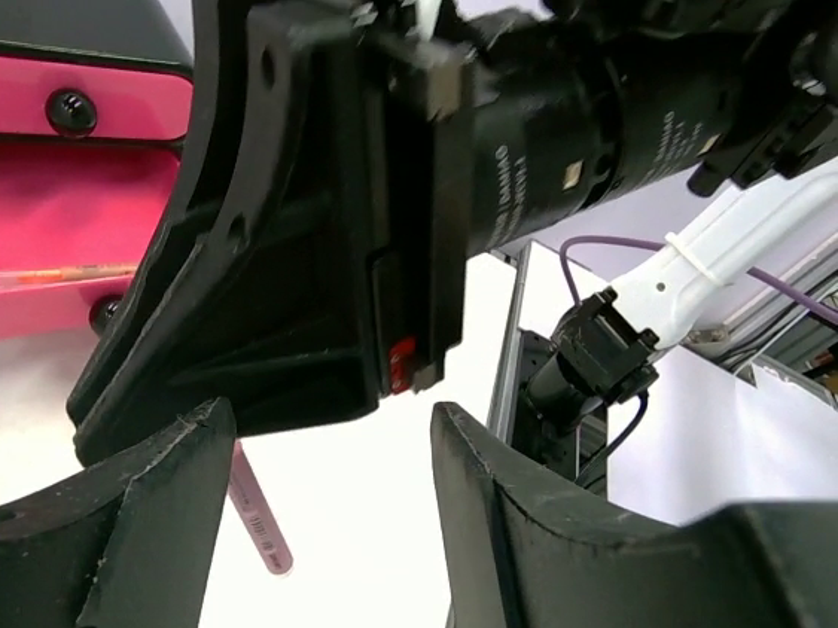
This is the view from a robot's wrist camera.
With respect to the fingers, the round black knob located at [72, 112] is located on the left.
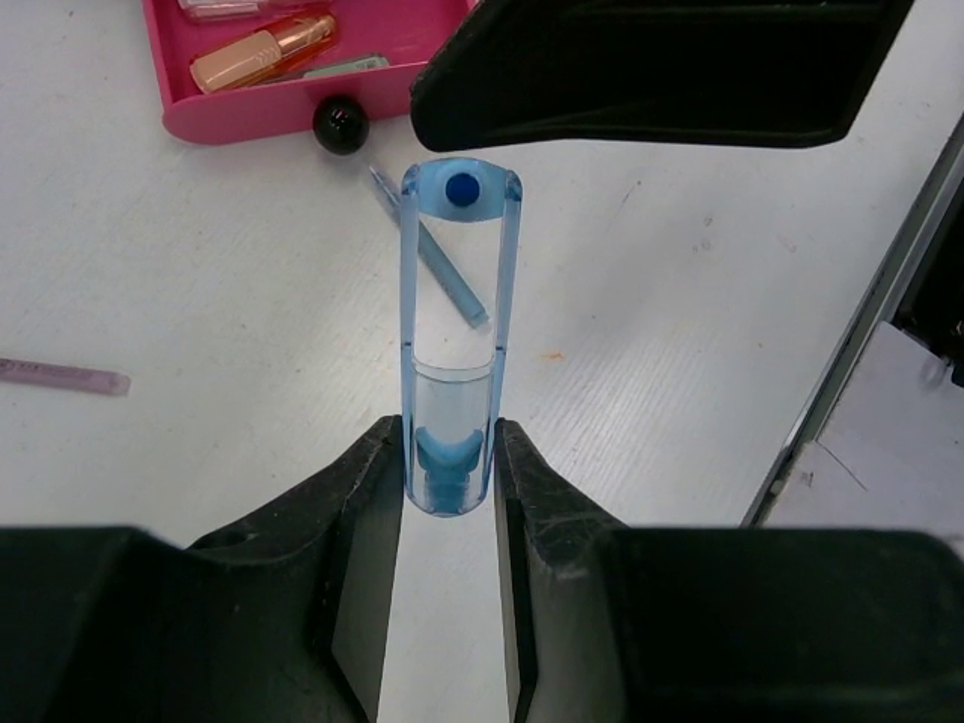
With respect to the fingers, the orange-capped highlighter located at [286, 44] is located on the left.
